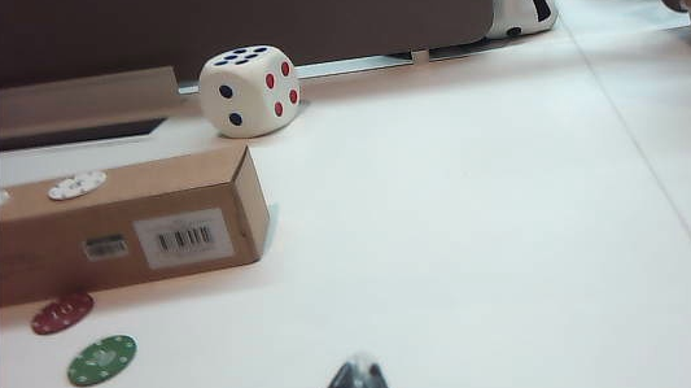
> Is the large die less than 0.06 m wide from edge to edge?
No.
> Moving the chip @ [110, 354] so it sits at the large die: farther from the camera, or closer to the camera?
Farther.
> Would the chip need to be nudged right or left to be horizontally centred in the image?
Right.
> Which direction on screen, down or up, brings the chip to the large die?
Up.
